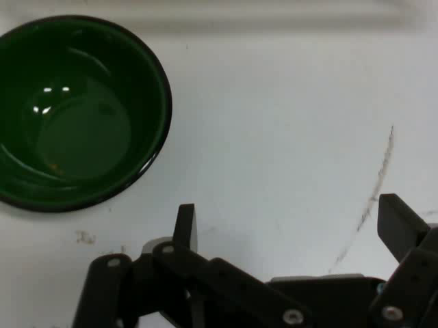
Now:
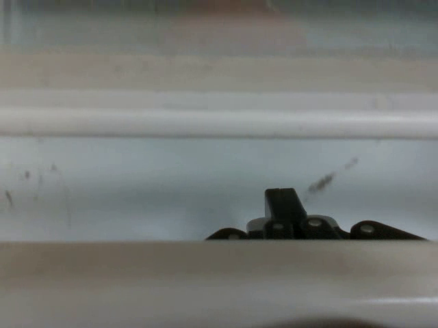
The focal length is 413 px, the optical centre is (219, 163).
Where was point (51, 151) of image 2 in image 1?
out of view
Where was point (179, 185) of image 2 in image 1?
out of view
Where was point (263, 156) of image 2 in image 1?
out of view
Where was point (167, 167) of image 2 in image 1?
out of view
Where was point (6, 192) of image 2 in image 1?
out of view
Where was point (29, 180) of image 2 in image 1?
out of view
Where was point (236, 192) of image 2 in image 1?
out of view
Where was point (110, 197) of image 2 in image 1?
out of view
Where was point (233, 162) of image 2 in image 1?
out of view
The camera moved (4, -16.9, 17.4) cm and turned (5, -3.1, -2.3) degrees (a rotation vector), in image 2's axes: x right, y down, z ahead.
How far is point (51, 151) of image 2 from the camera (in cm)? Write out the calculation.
Same point in image 1: out of view, so can't triangulate
Estimated depth: about 25.9 cm
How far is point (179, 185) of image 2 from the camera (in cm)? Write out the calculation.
Same point in image 1: out of view, so can't triangulate
Estimated depth: about 26.3 cm
